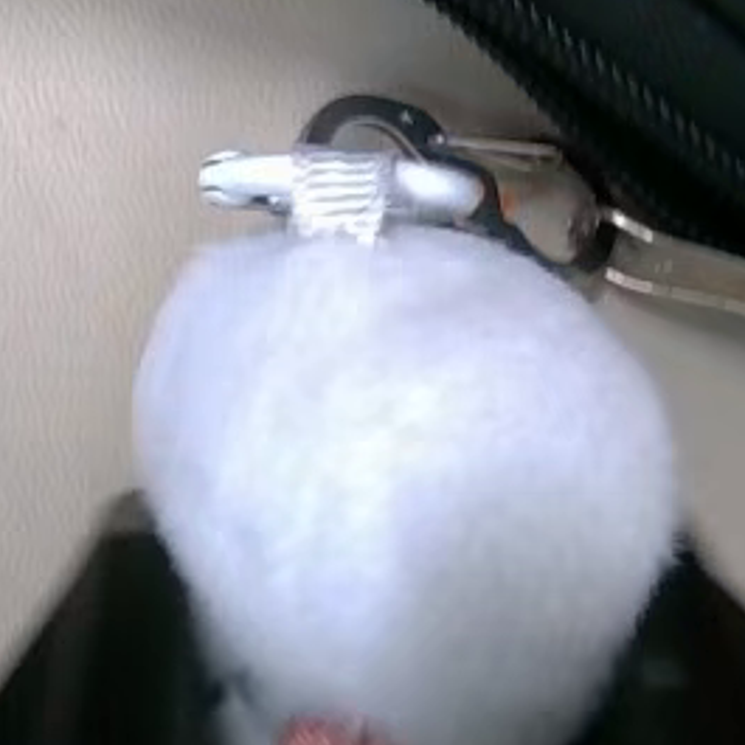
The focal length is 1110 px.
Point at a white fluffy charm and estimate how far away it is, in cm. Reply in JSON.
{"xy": [409, 451], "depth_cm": 6.6}
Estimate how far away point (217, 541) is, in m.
0.071
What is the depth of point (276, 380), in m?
0.070
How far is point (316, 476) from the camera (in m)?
0.067
